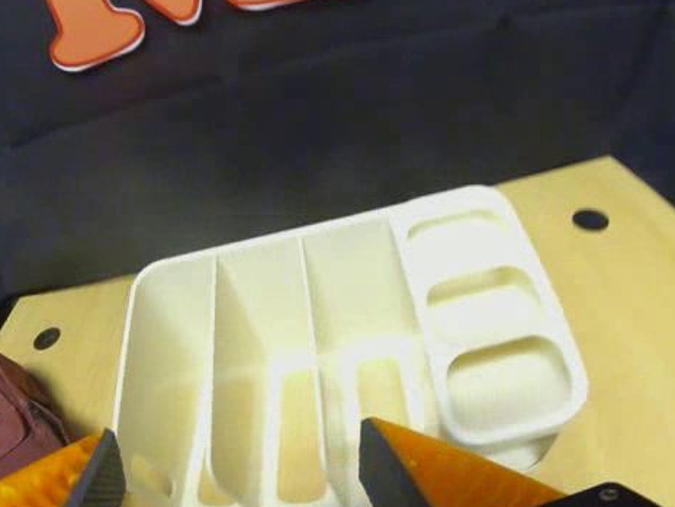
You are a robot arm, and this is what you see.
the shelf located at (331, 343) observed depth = 55 centimeters
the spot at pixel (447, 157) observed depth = 63 centimeters
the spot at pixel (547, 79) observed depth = 54 centimeters
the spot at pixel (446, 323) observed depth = 38 centimeters
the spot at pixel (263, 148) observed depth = 58 centimeters
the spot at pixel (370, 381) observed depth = 51 centimeters
